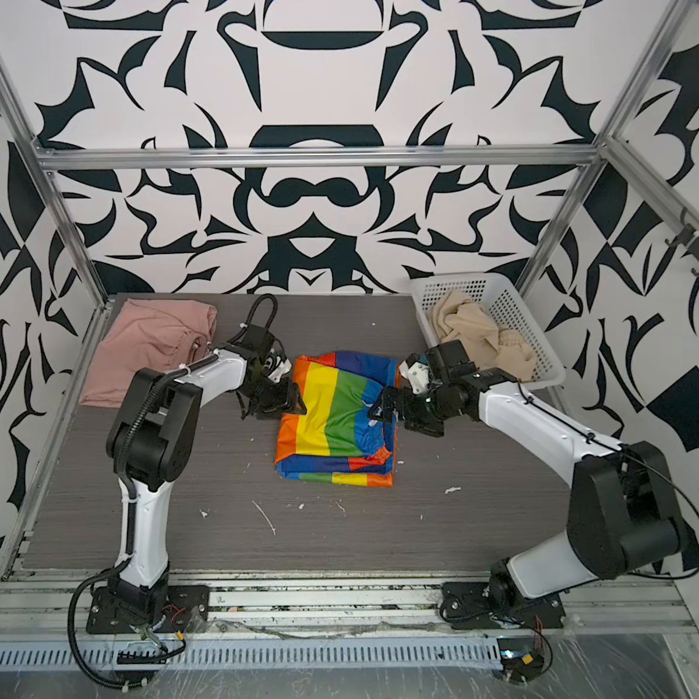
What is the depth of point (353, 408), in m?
0.962
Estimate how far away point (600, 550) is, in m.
0.455
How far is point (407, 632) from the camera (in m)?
0.733
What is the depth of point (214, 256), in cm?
119.0
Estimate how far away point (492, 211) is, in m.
1.096
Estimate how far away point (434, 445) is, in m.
0.956
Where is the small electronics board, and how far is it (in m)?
(521, 661), 0.717 m
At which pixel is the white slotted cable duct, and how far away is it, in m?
(396, 655), 0.718 m
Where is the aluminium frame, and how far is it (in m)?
(394, 610), 0.765 m
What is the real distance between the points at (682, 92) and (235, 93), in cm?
80.8
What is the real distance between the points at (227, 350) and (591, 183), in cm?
90.0
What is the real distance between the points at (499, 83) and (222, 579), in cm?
107.9
